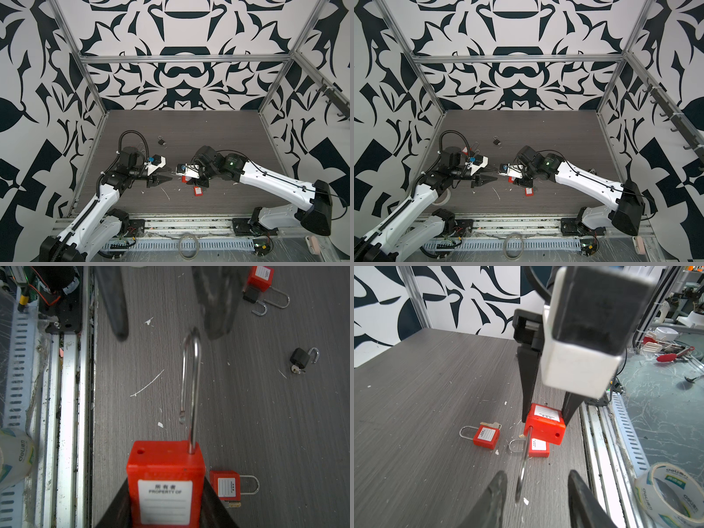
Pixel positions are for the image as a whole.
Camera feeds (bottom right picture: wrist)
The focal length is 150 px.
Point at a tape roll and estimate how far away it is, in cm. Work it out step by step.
Location: (647, 500)
Edges: (651, 517), (695, 481)
Size in pixels = √((695 − 651)² + (517 − 481)²) = 57 px
Physical size ≈ 9.8 cm
Distance from the camera = focal length × physical size ÷ size in pixels = 150 × 9.8 ÷ 57 = 25.8 cm
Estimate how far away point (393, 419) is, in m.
0.357
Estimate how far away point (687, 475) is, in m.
0.265
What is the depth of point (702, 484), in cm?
30.4
